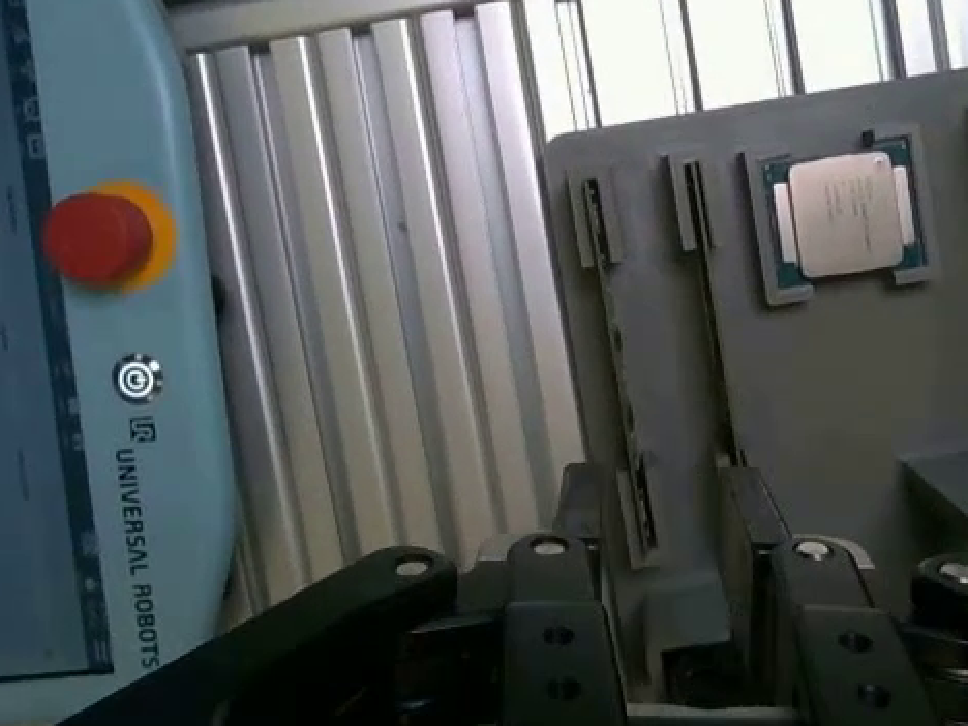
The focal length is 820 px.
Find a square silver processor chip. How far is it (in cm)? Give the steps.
Position in the image: (844, 195)
Opposite edges: (838, 156), (854, 272)
Span in pixels = sqrt((854 - 838)**2 + (272 - 156)**2) = 117 px
Real span ~ 4.2 cm
Depth = focal length * real span / span in pixels = 820 * 4.2 / 117 = 29.4 cm
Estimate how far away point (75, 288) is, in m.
0.276
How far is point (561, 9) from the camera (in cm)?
31.7
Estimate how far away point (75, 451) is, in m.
0.283
